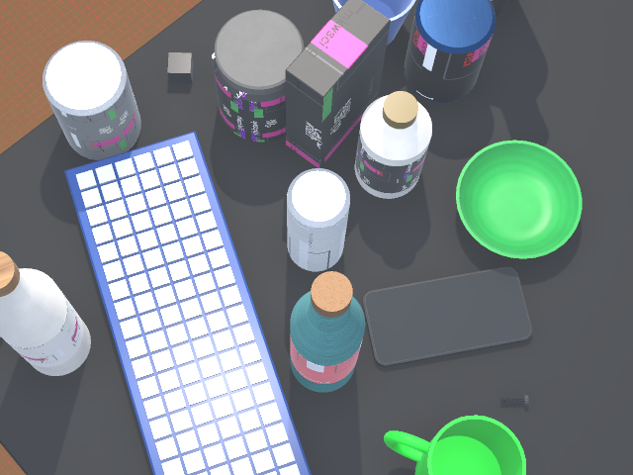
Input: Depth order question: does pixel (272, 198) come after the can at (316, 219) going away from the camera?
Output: yes
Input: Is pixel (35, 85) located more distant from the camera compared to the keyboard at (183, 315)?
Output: yes
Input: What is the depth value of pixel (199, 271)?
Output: roughly 101.6 cm
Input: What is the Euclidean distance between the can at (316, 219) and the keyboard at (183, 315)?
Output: roughly 17.7 cm
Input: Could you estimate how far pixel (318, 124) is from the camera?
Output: roughly 97.4 cm
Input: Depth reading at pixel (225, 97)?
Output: roughly 100.8 cm
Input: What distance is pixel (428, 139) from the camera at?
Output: roughly 97.5 cm
